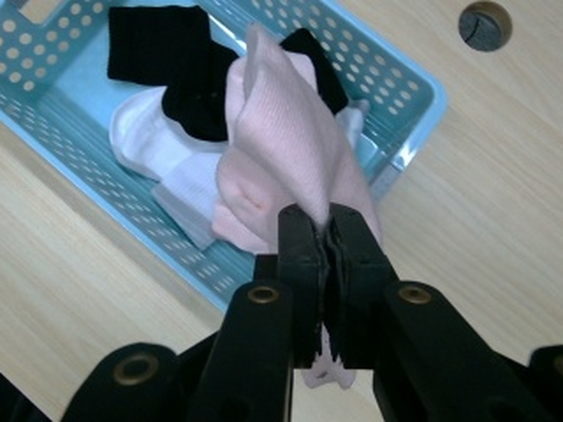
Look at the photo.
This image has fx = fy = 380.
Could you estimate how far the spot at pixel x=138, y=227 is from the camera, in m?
Around 0.256m
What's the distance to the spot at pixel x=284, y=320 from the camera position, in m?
Around 0.065m
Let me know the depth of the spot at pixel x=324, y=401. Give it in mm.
Around 324mm
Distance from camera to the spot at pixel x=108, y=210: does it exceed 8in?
Yep
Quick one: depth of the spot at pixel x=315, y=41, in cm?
Around 30.4cm
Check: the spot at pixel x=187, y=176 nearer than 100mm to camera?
Nope
